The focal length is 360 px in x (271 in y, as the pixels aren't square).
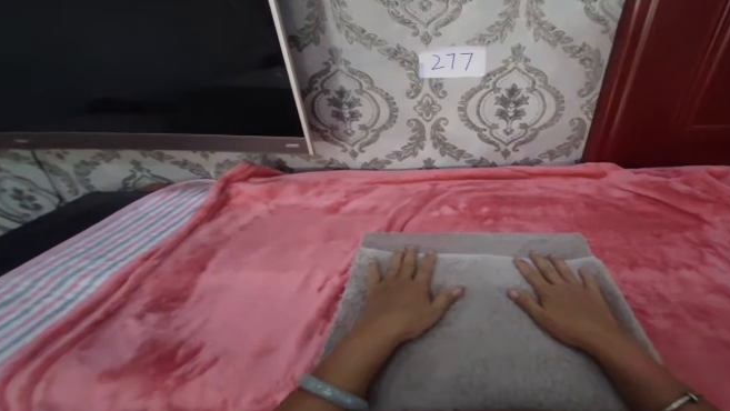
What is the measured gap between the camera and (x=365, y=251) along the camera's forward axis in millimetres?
550

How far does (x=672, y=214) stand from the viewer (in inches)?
22.99

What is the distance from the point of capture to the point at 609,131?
2.139 ft

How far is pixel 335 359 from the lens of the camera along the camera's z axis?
1.244ft

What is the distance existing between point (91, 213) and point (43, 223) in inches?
2.79

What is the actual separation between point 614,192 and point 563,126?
21.0 cm

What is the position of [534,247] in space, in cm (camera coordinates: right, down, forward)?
(25.9, 8.5, 52.3)

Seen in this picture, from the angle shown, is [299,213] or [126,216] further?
[126,216]

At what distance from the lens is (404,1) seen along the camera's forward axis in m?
0.575

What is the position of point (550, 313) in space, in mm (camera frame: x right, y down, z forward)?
(215, 164, 404)

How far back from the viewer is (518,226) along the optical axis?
60.2 centimetres

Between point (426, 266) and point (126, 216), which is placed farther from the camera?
point (126, 216)

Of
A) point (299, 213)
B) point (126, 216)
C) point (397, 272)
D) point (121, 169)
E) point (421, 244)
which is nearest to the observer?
point (397, 272)

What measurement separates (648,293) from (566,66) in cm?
53.2

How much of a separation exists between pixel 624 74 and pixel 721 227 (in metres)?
0.397

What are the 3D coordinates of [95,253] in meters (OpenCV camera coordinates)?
(-0.442, 0.099, 0.724)

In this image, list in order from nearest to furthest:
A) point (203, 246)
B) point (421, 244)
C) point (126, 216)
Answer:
point (421, 244) → point (203, 246) → point (126, 216)

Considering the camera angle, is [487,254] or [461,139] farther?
[461,139]

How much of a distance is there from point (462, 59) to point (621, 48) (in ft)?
0.962

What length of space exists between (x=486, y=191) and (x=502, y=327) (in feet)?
1.253

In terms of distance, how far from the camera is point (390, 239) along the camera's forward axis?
22.53 inches

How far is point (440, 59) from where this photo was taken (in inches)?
25.11

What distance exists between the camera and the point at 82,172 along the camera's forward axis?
1058 millimetres
